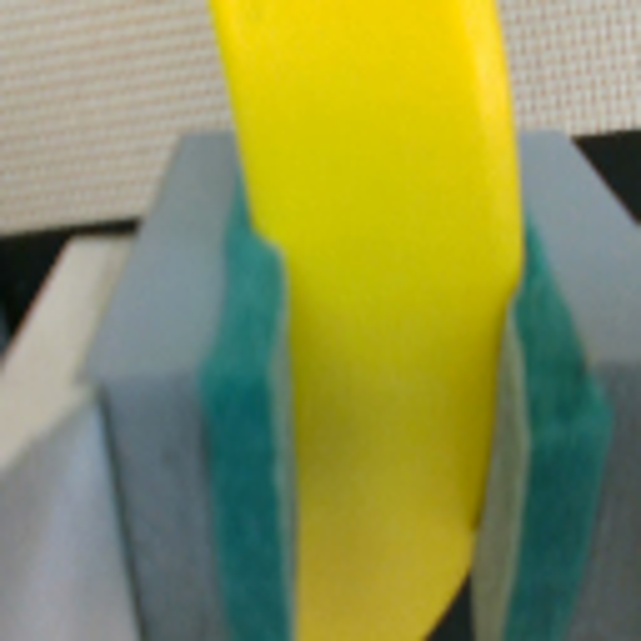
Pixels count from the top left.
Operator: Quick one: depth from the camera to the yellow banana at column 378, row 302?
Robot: 6.4 centimeters
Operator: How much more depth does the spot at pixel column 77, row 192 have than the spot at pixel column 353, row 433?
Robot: 7.7 centimeters
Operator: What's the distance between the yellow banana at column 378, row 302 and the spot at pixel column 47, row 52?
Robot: 11.1 centimeters
